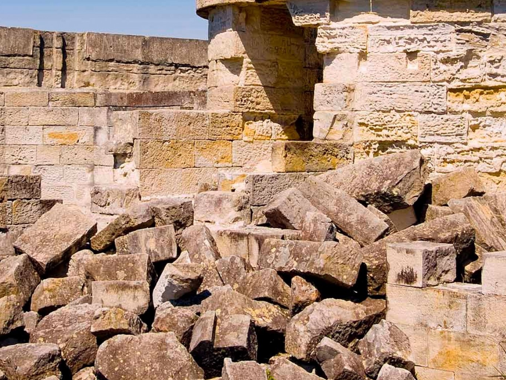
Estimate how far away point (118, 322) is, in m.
6.637
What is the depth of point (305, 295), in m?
6.910
